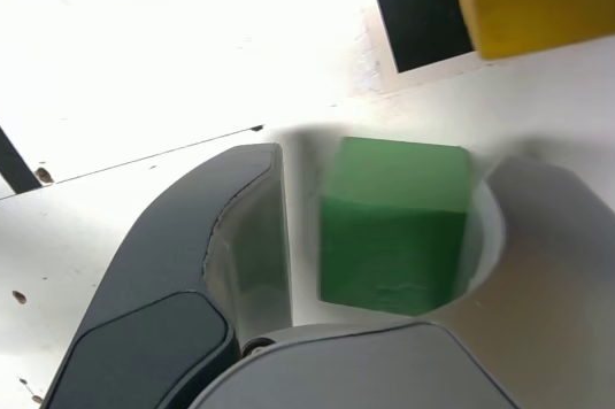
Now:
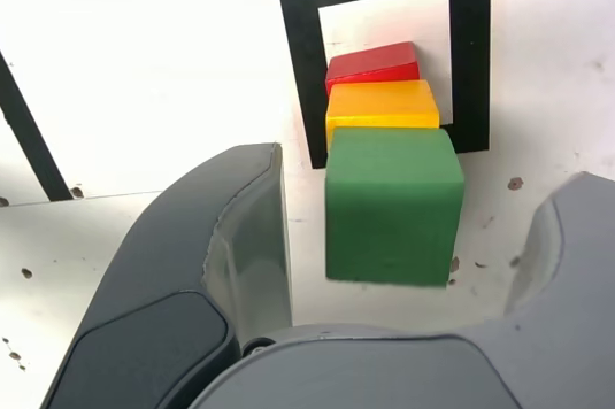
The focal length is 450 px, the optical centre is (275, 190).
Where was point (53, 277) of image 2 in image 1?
[49, 300]
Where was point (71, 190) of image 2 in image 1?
[36, 173]
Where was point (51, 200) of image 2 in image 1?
[16, 192]
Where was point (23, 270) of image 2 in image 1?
[14, 293]
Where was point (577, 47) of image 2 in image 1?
out of view
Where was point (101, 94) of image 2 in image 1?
[32, 8]
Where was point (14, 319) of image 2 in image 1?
[23, 356]
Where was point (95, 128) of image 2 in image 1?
[39, 67]
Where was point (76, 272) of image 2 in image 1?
[73, 292]
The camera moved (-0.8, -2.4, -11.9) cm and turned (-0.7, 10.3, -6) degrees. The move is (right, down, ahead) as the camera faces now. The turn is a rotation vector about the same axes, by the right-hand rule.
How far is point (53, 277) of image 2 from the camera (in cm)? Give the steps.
In image 1: (49, 300)
Lens distortion: small
Corrected for the turn = (49, 300) rotated by (0.7, -10.3, 6) degrees = (-75, 275)
Parallax in x = -75 - 53 = -128 px
Pixels from centre = -75 - 275 = -350 px
Depth = (focal length × move right - pixels from centre × move ahead) / parallax = (450 × (-0.8) - (-350) × (-11.9)) / (-128) = (-360 - 4165) / (-128) = -4525 / (-128) = 35.4 cm
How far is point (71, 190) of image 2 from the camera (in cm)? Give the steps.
In image 1: (36, 173)
Lens distortion: small
Corrected for the turn = (36, 173) rotated by (0.7, -10.3, 6) degrees = (-76, 132)
Parallax in x = -76 - 71 = -147 px
Pixels from centre = -76 - 275 = -351 px
Depth = (focal length × move right - pixels from centre × move ahead) / parallax = (450 × (-0.8) - (-351) × (-11.9)) / (-147) = (-360 - 4176.9) / (-147) = -4536.9 / (-147) = 30.9 cm
